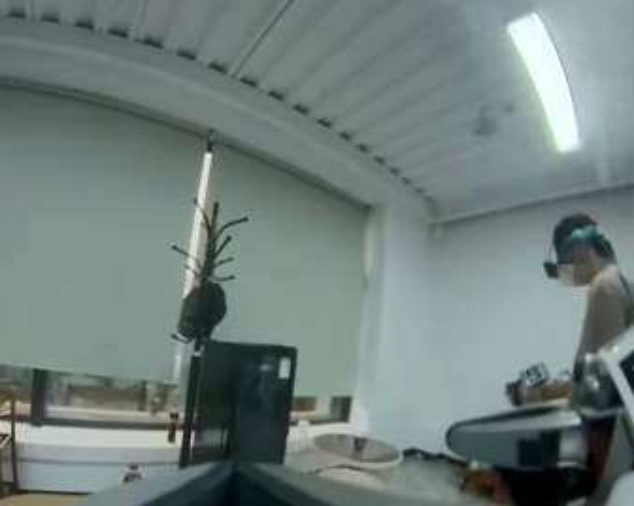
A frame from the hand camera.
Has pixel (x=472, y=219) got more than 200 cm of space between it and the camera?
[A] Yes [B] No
A
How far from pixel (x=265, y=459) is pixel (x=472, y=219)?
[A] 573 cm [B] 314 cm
B
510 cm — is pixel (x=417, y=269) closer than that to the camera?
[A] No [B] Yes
B
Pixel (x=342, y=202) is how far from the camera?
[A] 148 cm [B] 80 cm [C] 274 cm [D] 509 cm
C
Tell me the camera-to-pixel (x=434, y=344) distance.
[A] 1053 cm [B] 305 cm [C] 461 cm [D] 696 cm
B
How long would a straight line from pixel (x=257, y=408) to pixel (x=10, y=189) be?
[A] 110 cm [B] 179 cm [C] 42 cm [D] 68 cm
B
